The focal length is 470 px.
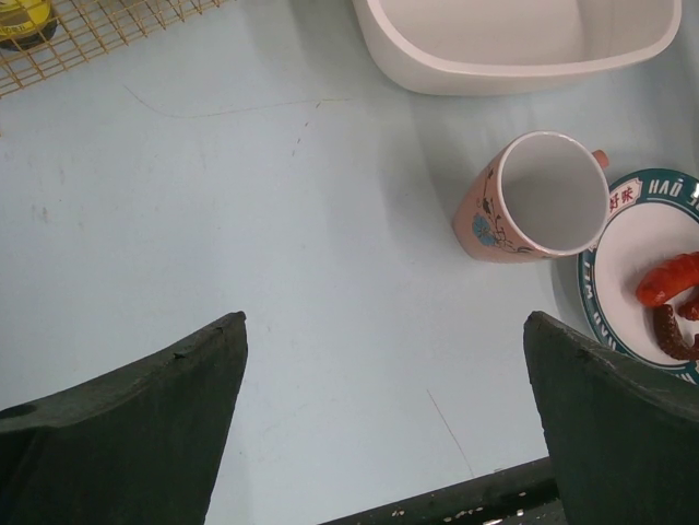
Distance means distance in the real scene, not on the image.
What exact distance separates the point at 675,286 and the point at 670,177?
0.103 meters

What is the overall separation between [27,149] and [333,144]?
208mm

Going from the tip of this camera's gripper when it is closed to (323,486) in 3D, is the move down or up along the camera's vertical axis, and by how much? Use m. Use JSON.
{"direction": "down", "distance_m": 0.138}

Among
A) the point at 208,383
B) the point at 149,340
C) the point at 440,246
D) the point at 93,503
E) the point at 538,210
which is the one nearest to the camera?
the point at 93,503

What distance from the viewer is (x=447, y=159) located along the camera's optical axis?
38.8cm

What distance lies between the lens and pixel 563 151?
0.304 m

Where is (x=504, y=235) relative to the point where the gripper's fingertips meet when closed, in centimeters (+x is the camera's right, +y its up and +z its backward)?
(8.8, 3.6, -14.5)

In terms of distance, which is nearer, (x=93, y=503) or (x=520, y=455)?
(x=93, y=503)

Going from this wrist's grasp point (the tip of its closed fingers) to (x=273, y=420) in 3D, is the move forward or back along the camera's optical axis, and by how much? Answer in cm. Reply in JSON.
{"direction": "forward", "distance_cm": 18.4}

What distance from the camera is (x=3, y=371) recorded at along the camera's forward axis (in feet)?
1.017

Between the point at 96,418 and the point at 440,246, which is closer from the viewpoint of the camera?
the point at 96,418

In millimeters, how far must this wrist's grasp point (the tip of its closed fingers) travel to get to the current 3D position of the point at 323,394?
209

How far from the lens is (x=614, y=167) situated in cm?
41.8

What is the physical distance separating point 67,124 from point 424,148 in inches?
10.25

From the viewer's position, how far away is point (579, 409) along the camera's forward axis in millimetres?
101

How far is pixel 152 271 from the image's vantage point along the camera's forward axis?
33.4 centimetres

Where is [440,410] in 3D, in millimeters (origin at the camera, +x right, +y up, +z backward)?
(70, -113, -355)

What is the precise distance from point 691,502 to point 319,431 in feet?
0.971

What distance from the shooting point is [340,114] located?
0.377m

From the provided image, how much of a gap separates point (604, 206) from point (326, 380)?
22.5 cm

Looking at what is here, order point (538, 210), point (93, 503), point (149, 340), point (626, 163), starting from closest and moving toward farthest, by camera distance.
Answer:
point (93, 503) → point (149, 340) → point (538, 210) → point (626, 163)

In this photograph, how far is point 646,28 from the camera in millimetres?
371

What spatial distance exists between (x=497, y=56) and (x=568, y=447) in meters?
0.390

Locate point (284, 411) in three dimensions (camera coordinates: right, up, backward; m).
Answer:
(-0.045, -0.105, -0.335)

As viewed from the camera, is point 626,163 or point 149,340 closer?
point 149,340

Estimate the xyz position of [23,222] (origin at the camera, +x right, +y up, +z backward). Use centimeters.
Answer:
(-21.3, 2.6, -32.5)

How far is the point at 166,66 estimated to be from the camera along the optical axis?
358 mm
